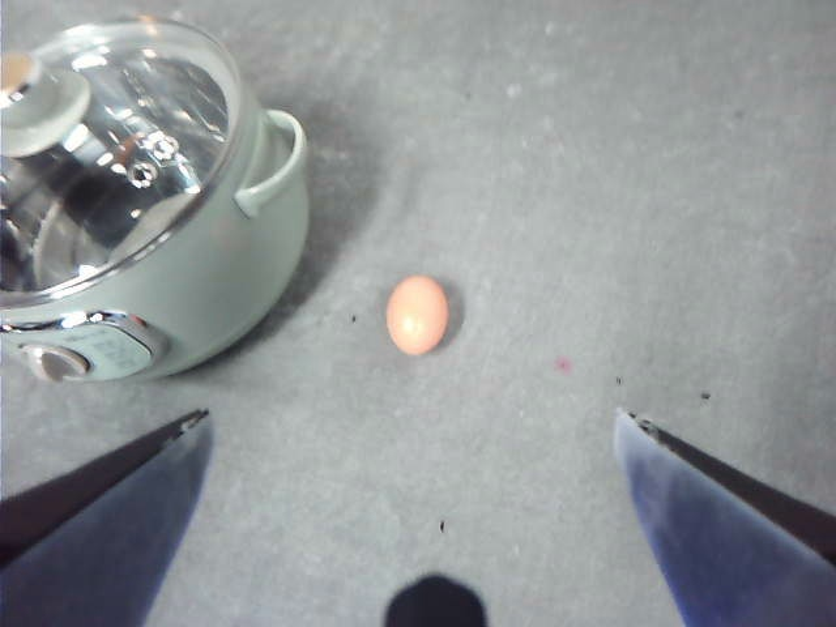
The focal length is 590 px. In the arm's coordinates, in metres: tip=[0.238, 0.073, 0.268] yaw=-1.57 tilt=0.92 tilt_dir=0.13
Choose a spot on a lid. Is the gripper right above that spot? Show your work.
Lid: at (120, 111)
Spot straight below the gripper: (491, 571)
Gap right in the picture ~ -0.249 m
Gap up in the picture ~ 0.295 m
Picture right, in the arm's axes = (cos(yaw), sin(yaw)) = (cos(-1.57), sin(-1.57)) = (0.001, -1.000)
Picture up, in the arm's axes = (-sin(yaw), cos(yaw)) = (1.000, 0.001)
Move = gap right * picture right + gap up * picture up = -0.249 * (0.001, -1.000) + 0.295 * (1.000, 0.001) = (0.295, 0.249) m
Target = tip + move = (0.238, 0.073) + (0.295, 0.249) = (0.533, 0.322) m
Length of the move = sqrt(0.295**2 + 0.249**2) = 0.386 m
Lined up (within 0.02 m)? 0.386 >= 0.02, so no
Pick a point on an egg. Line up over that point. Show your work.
Egg: at (416, 310)
Spot straight below the gripper: (491, 571)
Gap right in the picture ~ -0.041 m
Gap up in the picture ~ 0.156 m
Picture right, in the arm's axes = (cos(yaw), sin(yaw)) = (cos(-1.57), sin(-1.57)) = (0.001, -1.000)
Picture up, in the arm's axes = (-sin(yaw), cos(yaw)) = (1.000, 0.001)
Move = gap right * picture right + gap up * picture up = -0.041 * (0.001, -1.000) + 0.156 * (1.000, 0.001) = (0.156, 0.041) m
Target = tip + move = (0.238, 0.073) + (0.156, 0.041) = (0.394, 0.114) m
Length of the move = sqrt(0.156**2 + 0.041**2) = 0.161 m
Already lined up (within 0.02 m)? 0.161 >= 0.02, so no
